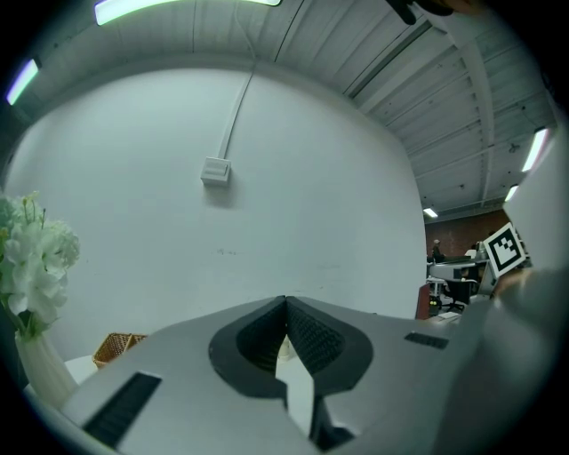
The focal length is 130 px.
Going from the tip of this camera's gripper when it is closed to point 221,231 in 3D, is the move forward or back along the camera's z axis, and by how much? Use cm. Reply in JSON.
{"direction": "forward", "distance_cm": 31.0}

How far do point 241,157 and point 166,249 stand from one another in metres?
0.424

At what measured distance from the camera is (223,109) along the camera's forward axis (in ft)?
1.551

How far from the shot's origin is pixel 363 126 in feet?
2.864

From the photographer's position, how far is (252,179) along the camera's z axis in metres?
0.480

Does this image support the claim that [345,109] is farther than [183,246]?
Yes

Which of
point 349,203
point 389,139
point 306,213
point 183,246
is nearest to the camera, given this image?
point 183,246

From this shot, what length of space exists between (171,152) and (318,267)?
74.4cm

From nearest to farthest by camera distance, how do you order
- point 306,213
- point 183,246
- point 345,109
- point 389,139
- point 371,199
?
point 183,246 → point 306,213 → point 371,199 → point 345,109 → point 389,139

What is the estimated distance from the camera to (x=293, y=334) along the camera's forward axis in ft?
0.294

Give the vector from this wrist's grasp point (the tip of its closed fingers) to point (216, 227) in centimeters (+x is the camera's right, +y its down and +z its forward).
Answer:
(-23.3, -6.0, 30.6)

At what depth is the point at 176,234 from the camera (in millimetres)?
366

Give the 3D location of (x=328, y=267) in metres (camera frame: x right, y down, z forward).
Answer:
(0.188, 0.166, 0.545)

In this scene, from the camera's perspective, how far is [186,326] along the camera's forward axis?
2.20 inches

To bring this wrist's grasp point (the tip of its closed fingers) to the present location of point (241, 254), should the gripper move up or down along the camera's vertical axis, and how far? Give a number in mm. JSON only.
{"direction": "down", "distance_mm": 32}

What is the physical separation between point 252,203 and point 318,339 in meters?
0.454

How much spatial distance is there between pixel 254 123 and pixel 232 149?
0.622 feet

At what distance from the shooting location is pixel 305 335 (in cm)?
7.7

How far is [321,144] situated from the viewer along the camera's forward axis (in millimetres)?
640

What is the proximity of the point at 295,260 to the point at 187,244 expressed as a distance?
38.1 centimetres

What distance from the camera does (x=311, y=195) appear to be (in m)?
0.563

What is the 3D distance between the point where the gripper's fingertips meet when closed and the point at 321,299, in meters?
0.491

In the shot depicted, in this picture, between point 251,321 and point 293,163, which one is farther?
point 293,163

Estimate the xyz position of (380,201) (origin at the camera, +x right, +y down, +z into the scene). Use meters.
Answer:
(0.623, -0.182, 0.758)

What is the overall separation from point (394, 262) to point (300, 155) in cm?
89.1

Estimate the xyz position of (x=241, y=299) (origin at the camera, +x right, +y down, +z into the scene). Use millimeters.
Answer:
(-145, 239, 409)

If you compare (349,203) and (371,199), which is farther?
(371,199)
